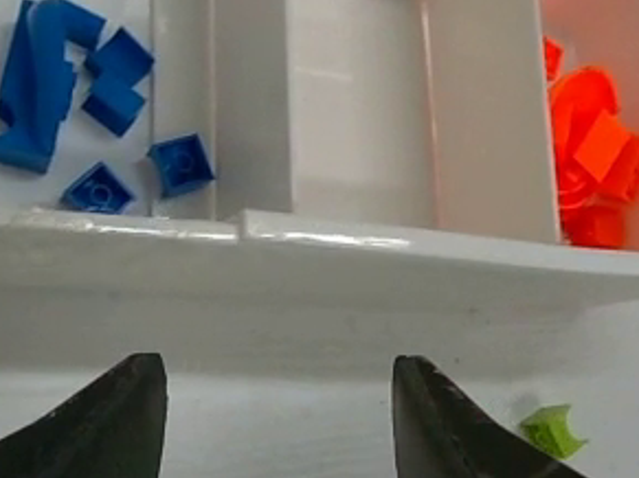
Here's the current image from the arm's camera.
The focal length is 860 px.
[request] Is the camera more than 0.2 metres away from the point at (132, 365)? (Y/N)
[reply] N
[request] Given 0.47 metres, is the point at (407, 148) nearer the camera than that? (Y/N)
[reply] Y
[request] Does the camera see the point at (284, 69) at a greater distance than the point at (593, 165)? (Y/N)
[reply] N
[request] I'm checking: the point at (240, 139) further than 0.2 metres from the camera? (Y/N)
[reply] Y
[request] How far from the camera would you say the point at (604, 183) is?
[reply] 0.323 metres
